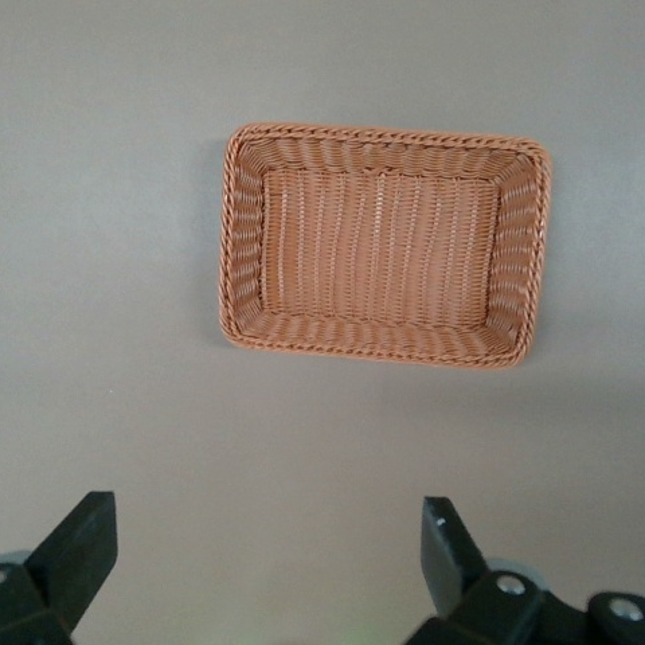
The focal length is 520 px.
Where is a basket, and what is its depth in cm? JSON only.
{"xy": [386, 245], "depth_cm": 61.8}
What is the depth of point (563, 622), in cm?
10.1
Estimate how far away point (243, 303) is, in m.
0.611
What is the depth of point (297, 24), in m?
0.595
